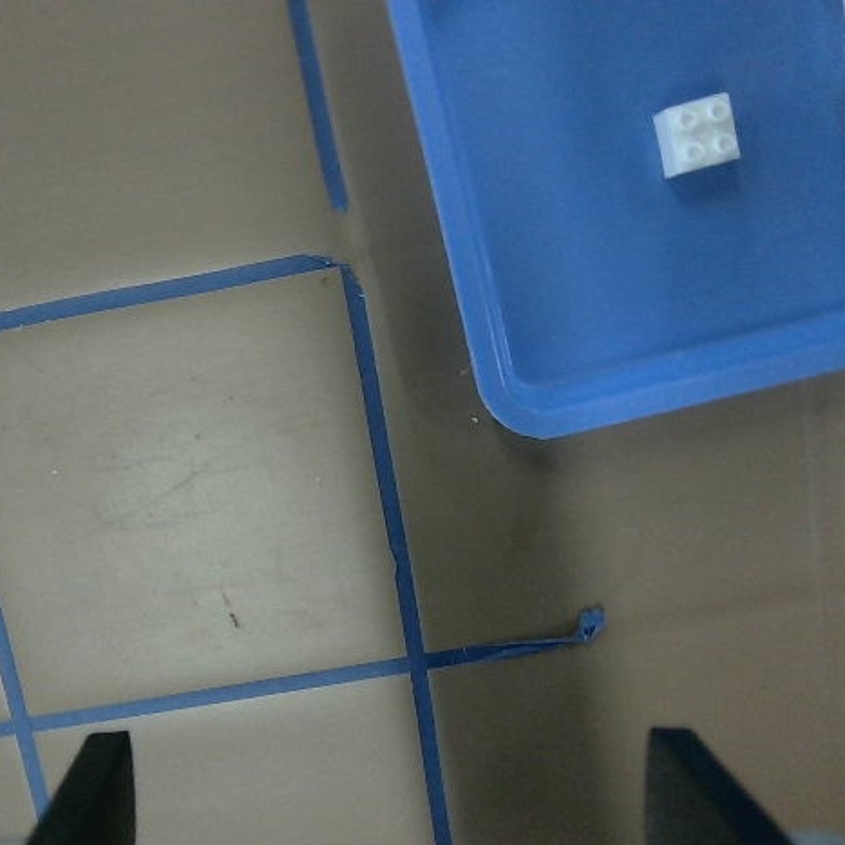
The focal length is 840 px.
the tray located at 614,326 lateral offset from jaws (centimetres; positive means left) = -14.5
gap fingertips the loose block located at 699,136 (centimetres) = 39.1
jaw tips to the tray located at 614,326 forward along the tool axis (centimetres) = 31.3
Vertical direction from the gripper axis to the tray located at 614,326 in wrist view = up
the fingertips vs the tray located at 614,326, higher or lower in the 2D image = lower
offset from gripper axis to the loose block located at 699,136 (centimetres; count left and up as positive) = [-18.0, 18.4]
